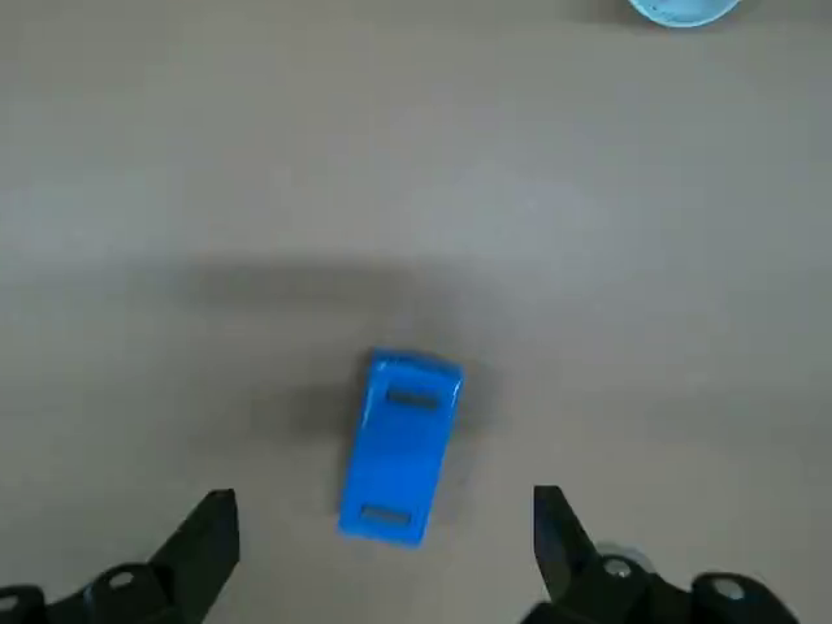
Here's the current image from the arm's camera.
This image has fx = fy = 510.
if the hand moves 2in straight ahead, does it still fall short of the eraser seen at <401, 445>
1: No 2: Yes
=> 2
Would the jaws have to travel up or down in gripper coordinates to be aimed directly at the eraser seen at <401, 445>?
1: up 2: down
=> 2
